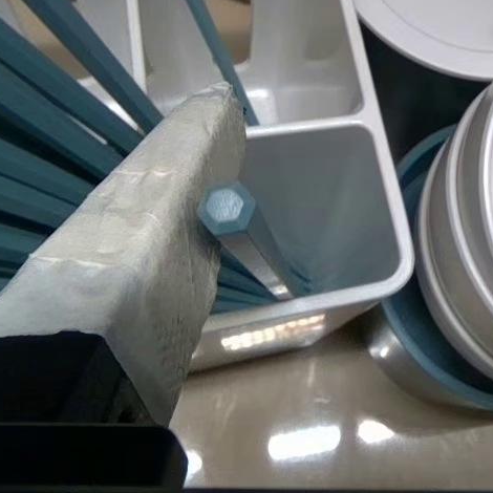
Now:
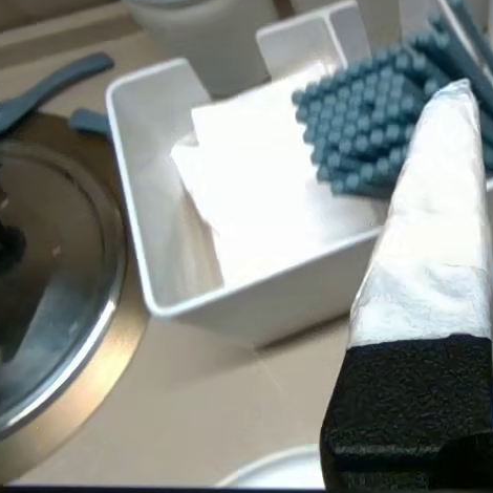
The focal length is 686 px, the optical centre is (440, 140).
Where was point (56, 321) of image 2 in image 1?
out of view
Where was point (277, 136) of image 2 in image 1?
out of view
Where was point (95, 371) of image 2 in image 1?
out of view
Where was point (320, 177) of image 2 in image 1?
out of view
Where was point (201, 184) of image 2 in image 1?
out of view
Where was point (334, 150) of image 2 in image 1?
out of view
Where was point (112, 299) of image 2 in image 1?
out of view
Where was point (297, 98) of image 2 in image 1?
out of view
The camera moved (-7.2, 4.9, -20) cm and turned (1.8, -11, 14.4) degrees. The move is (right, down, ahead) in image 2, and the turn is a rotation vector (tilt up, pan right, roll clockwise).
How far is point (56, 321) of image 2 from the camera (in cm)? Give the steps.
In image 1: out of view, so can't triangulate
Depth by eye ~ 47.3 cm
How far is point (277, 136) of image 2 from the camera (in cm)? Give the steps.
In image 1: out of view, so can't triangulate
Depth by eye ~ 43.6 cm
